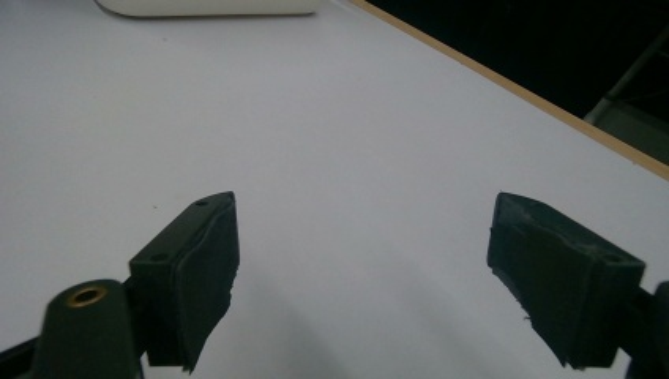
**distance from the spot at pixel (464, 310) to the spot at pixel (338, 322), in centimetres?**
6.3

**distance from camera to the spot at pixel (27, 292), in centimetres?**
12.5

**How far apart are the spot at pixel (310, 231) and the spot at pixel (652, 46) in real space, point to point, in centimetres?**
159.8

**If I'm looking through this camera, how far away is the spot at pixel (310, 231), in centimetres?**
17.5

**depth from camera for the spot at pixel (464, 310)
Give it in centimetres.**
16.1

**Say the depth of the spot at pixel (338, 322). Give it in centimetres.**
14.3

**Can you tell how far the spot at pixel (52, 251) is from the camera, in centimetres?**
13.9

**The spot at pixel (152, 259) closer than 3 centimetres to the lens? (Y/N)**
N

